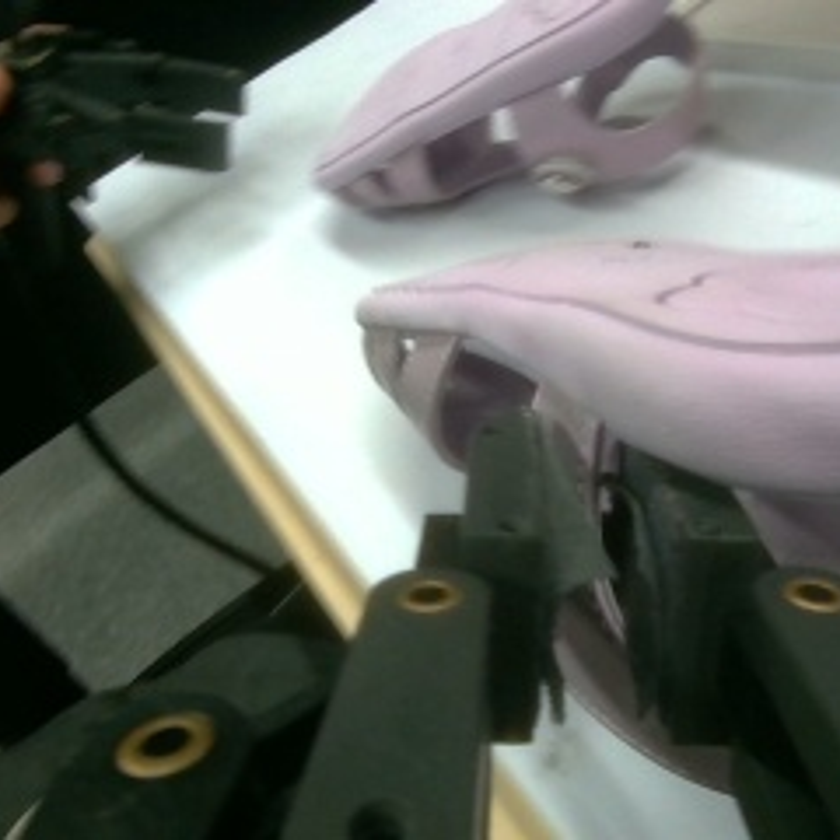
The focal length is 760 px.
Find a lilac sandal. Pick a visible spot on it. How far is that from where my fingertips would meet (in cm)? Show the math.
Where the fingertips would meet: pixel (566, 464), depth ≈ 11.2 cm
Lilac sandal: pixel (526, 71), depth ≈ 23.0 cm
Forward = object depth - fingertip depth = 23.0 - 11.2 = 11.8 cm
Right of the fingertips ≈ -0.3 cm
Down from the fingertips ≈ -11.2 cm
Straight-line distance = sqrt(forward^2 + right^2 + down^2) = sqrt(11.8^2 + (-0.3)^2 + (-11.2)^2) = 16.3 cm
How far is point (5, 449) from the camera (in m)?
1.51
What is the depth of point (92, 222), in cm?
47.2
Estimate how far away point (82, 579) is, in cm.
133.0
